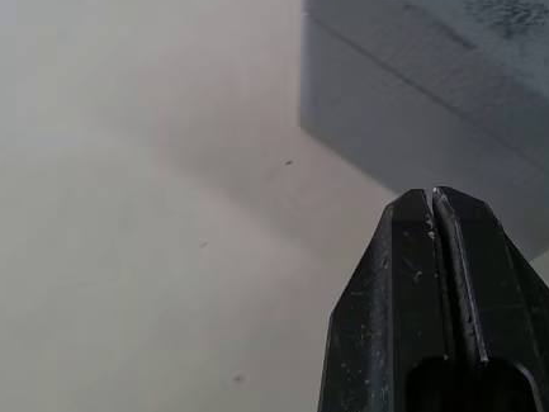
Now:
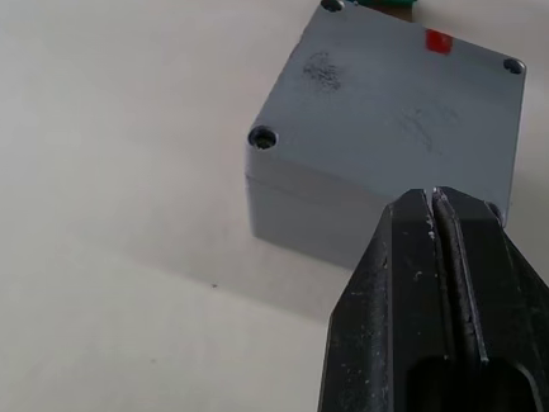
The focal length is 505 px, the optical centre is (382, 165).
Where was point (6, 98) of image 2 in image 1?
out of view
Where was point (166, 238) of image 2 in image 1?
[235, 96]
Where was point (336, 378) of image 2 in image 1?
on the gripper
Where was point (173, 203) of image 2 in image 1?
[246, 56]
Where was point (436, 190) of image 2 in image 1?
on the gripper
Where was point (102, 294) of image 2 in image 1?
[149, 150]
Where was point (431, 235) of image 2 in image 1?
on the gripper
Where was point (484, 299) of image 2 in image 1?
on the gripper
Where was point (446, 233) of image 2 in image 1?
on the gripper
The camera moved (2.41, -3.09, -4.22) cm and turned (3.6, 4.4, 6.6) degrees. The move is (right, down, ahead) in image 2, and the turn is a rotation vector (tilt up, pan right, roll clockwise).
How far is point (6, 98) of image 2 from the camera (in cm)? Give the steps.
Match in image 1: out of view, so can't triangulate
Depth by eye ≈ 19.3 cm
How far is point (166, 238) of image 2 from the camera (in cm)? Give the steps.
Match in image 1: (235, 96)
Lens distortion: small
With the camera's turn undone = (235, 96) rotated by (-3.6, -4.4, -6.6) degrees = (188, 147)
Parallax in y = 147 - 238 = -91 px
Pixels from centre = 147 - 165 = -18 px
Depth = (focal length · move down - pixels from centre · move ahead) / parallax = (505 · (-3.09) - (-18) · (-4.22)) / (-91) = (-1560.45 - 75.96) / (-91) = -1636.41 / (-91) = 18.0 cm
